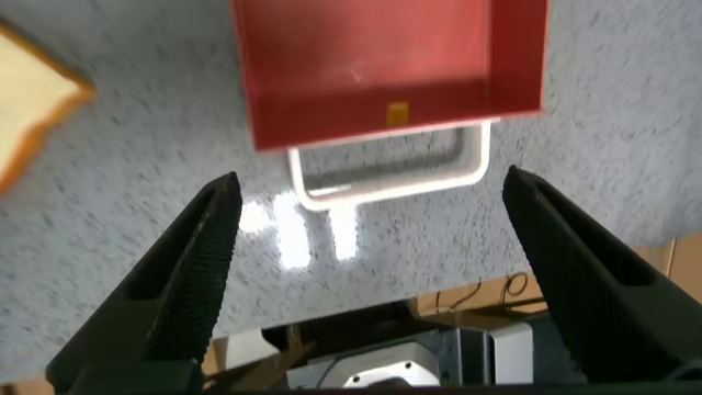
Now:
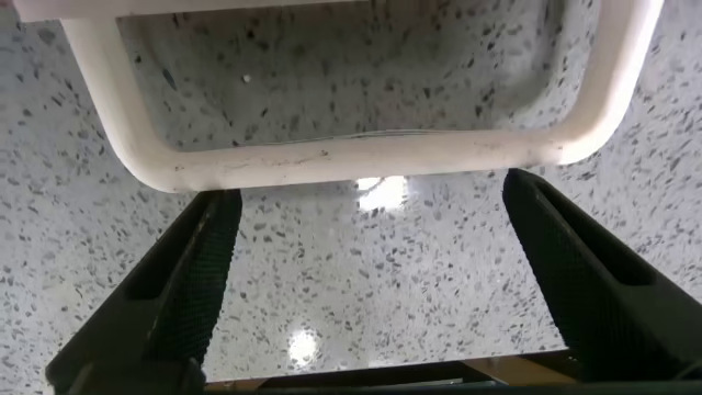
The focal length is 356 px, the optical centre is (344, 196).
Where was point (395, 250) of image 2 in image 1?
[396, 221]
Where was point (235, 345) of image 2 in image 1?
[309, 291]
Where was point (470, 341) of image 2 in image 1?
[440, 277]
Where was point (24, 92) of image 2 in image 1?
[223, 148]
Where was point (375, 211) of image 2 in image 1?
[385, 199]
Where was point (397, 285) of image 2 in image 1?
[398, 243]
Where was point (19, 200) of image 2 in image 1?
hidden
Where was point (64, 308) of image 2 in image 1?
hidden
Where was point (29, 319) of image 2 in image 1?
hidden
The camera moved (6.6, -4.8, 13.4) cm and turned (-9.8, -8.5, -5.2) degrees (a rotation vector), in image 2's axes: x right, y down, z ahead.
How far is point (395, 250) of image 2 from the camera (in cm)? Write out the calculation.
Match in image 1: (396, 221)
Lens distortion: small
Without the rotation = (396, 221) rotated by (9.8, 8.5, 5.2) degrees = (452, 167)
Disparity in y = 167 − 250 = -83 px
Pixels from centre = 167 − 196 = -29 px
Depth = (focal length × move down − pixels from centre × move ahead) / disparity = (356 × (-4.8) − (-29) × 13.4) / (-83) = (-1708.8 − (-388.6)) / (-83) = -1320.2 / (-83) = 15.9 cm
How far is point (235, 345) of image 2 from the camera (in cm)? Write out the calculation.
Match in image 1: (309, 291)
Lens distortion: small
Without the rotation = (309, 291) rotated by (9.8, 8.5, 5.2) degrees = (357, 227)
Disparity in x = 357 − 235 = 122 px
Pixels from centre = 357 − 344 = 13 px
Depth = (focal length × move right − pixels from centre × move ahead) / disparity = (356 × 6.6 − 13 × 13.4) / 122 = (2349.6 − 174.2) / 122 = 2175.4 / 122 = 17.8 cm
